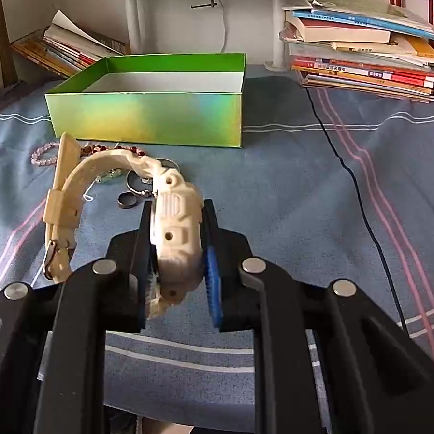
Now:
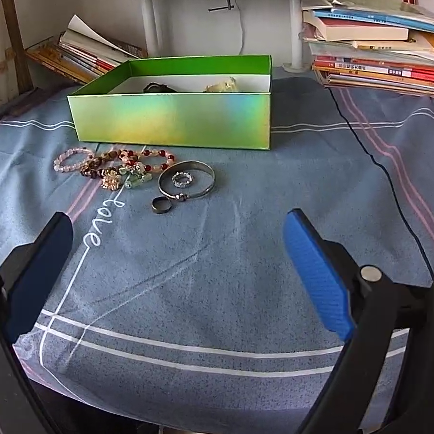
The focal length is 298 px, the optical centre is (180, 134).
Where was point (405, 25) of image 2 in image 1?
[387, 28]
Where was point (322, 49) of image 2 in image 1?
[301, 49]
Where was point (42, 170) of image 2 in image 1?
[21, 164]
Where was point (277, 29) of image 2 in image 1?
[260, 28]
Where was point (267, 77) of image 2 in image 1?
[240, 76]
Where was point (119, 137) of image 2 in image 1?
[93, 133]
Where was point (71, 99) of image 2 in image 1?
[48, 96]
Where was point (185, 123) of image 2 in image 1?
[157, 121]
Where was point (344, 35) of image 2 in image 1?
[323, 36]
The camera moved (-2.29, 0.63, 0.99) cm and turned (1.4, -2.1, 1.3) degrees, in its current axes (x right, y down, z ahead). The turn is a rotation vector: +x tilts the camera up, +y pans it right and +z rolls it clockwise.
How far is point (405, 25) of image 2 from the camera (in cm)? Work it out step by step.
Same point in image 1: (387, 28)
Lens distortion: too large to triangulate
Estimated depth ~ 38.8 cm
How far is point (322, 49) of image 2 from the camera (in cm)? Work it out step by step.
Same point in image 1: (301, 49)
Lens distortion: too large to triangulate
Estimated depth ~ 46.7 cm
